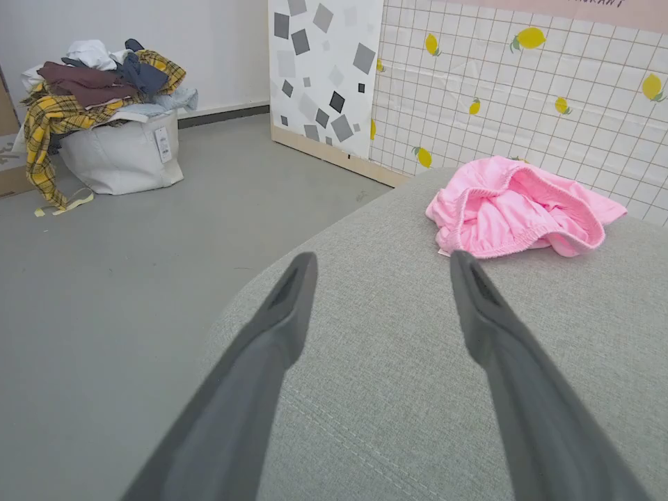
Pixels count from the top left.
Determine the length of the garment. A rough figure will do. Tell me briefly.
Somewhere around 23 centimeters.
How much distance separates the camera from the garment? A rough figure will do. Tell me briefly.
Looks like 36 centimeters.
